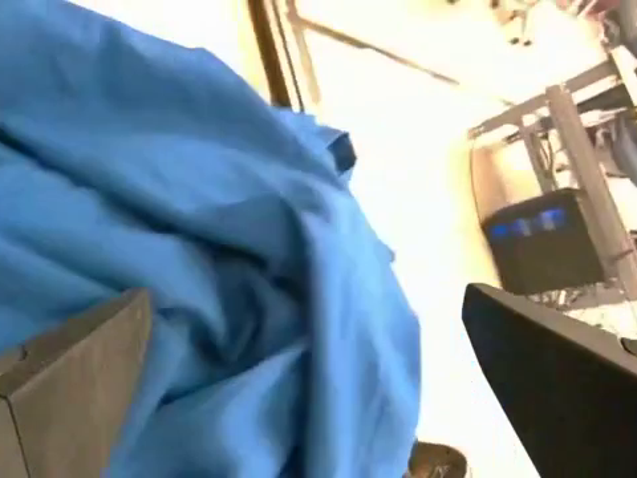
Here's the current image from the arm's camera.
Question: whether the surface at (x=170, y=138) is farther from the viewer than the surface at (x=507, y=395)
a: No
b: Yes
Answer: b: Yes

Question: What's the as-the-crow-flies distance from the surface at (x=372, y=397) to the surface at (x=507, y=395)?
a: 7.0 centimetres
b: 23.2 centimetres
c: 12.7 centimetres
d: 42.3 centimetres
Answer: a: 7.0 centimetres

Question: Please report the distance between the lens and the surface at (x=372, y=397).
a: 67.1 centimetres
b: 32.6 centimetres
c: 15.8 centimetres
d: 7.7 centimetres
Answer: c: 15.8 centimetres

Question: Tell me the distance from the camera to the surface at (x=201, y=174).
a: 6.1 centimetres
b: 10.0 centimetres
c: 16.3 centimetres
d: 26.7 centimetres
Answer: c: 16.3 centimetres

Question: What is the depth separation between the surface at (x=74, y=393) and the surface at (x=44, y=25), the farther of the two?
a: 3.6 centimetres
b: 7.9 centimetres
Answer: b: 7.9 centimetres

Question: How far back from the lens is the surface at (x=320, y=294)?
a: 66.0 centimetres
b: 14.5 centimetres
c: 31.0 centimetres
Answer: b: 14.5 centimetres

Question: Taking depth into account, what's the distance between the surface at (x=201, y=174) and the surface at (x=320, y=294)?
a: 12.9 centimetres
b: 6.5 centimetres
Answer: b: 6.5 centimetres

